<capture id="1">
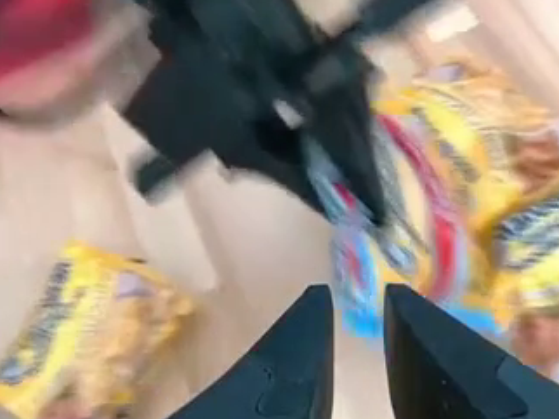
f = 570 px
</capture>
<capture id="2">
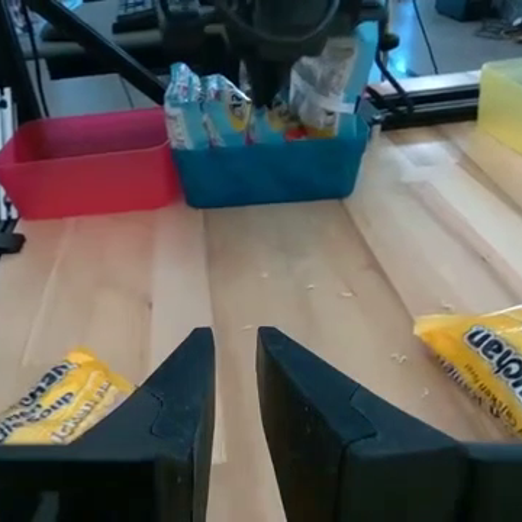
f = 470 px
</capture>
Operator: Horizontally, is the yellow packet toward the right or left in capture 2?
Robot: Left
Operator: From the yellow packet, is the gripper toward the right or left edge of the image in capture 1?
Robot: Right
